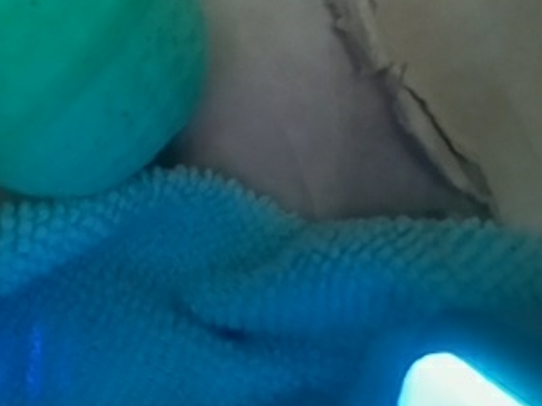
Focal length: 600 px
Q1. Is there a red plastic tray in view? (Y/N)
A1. N

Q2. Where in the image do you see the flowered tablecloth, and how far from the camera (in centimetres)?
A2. No flowered tablecloth in view, so I can't say.

